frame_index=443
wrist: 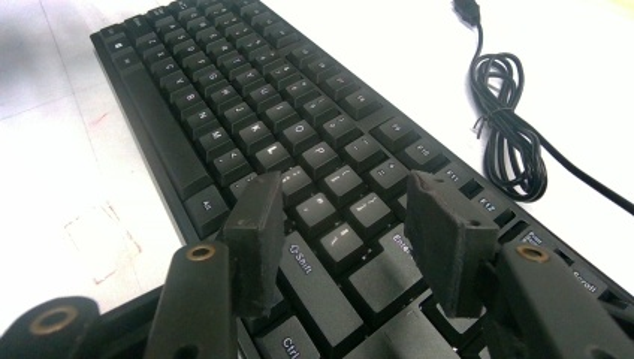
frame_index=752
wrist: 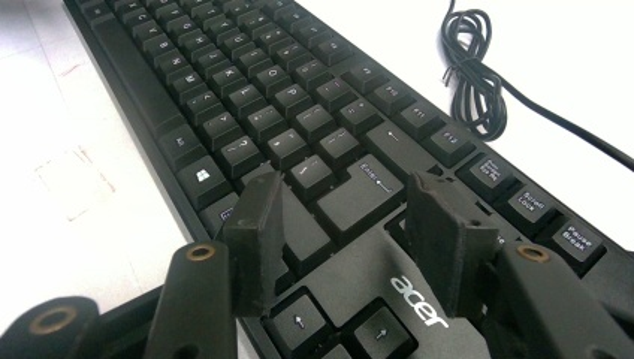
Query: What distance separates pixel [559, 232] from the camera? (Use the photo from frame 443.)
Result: about 15.5 cm
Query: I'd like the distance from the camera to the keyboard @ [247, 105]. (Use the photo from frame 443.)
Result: about 18.4 cm
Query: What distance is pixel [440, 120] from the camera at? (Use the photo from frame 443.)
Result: about 20.1 cm
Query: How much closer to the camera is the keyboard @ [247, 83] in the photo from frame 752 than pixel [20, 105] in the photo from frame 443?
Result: 5.4 cm
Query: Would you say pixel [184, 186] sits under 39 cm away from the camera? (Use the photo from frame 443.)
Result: yep
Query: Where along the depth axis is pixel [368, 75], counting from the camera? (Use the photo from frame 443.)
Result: about 22.9 cm
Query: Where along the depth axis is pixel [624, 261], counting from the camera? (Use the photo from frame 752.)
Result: about 11.8 cm
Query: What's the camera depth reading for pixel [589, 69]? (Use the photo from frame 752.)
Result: about 21.0 cm
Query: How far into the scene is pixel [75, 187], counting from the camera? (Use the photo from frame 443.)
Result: about 18.2 cm
